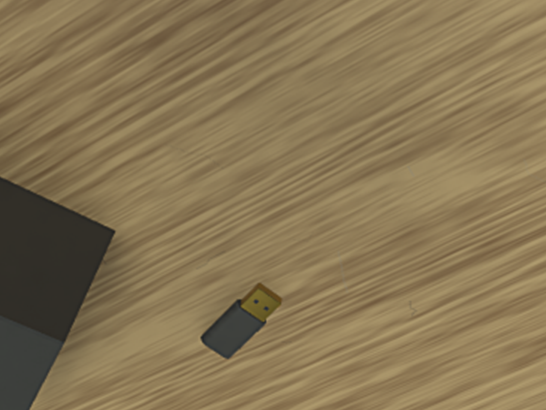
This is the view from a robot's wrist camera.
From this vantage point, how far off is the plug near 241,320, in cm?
31.1 centimeters.
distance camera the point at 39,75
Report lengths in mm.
273 millimeters.
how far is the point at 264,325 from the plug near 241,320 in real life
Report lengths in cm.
1.0 centimeters.
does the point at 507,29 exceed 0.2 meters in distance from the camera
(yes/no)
Yes.
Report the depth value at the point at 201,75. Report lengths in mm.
270 millimeters.
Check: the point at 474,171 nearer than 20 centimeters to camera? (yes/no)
No.
